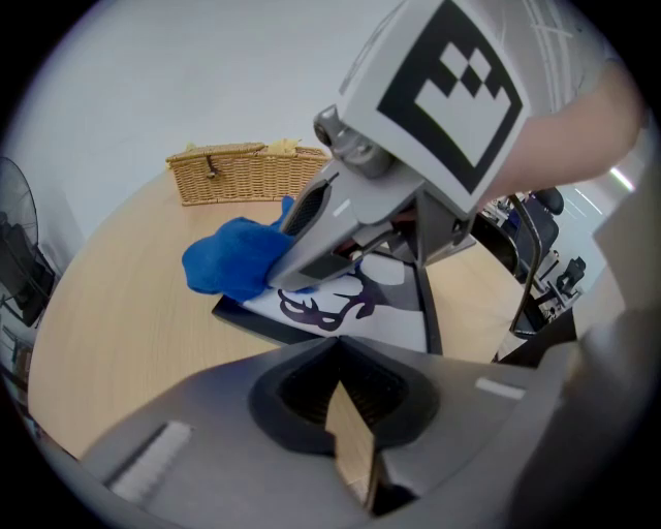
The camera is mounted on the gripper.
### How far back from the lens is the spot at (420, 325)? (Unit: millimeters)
That's 137 millimeters.

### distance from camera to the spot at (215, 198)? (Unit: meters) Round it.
I'd say 0.25 meters.

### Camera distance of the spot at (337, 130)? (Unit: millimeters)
Looks like 87 millimeters.

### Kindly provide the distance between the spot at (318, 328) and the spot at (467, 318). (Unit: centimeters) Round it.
Somewhere around 20 centimeters.

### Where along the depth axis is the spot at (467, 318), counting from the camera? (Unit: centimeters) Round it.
The depth is 16 centimeters.

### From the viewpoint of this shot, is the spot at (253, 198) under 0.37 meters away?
Yes

